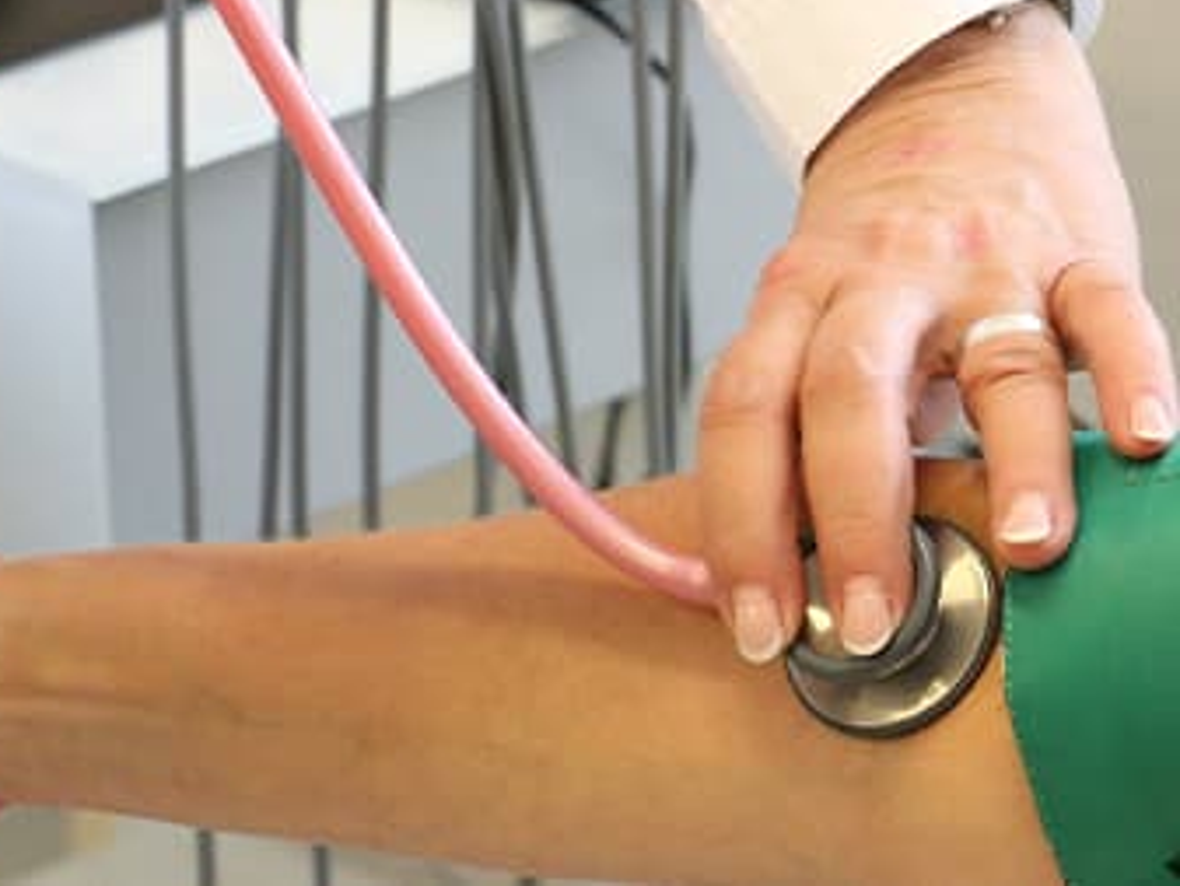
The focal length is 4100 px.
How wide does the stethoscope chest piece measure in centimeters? 4.5 cm
